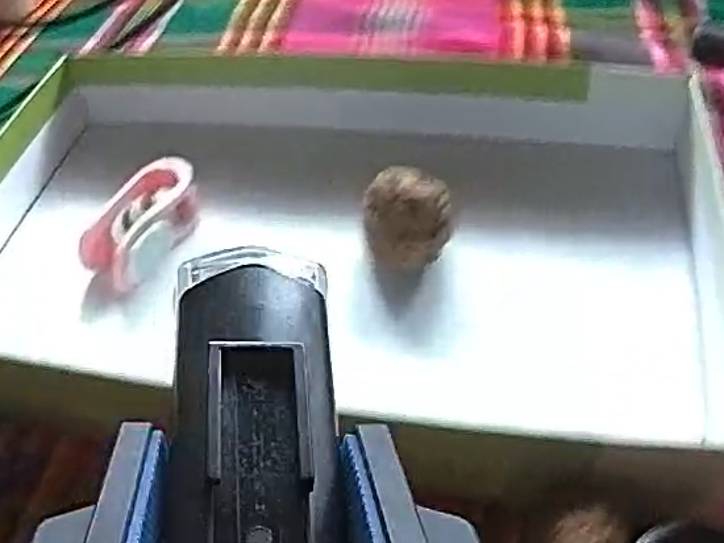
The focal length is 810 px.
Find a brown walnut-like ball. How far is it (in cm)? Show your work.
Position in the image: (407, 208)
Edges: (408, 166), (408, 270)
Apparent span = 270 - 166 = 104 px
Actual span ≈ 3.1 cm
Distance from the camera = focal length × actual span / apparent span = 810 × 3.1 / 104 = 24.1 cm
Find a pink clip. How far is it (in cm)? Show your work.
Position in the image: (152, 214)
Edges: (95, 272), (192, 171)
Apparent span = √((192 - 95)² + (272 - 171)²) = 140 px
Actual span ≈ 4.7 cm
Distance from the camera = focal length × actual span / apparent span = 810 × 4.7 / 140 = 27.2 cm
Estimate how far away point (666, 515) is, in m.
0.164
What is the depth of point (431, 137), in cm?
29.2
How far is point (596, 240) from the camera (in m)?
0.244
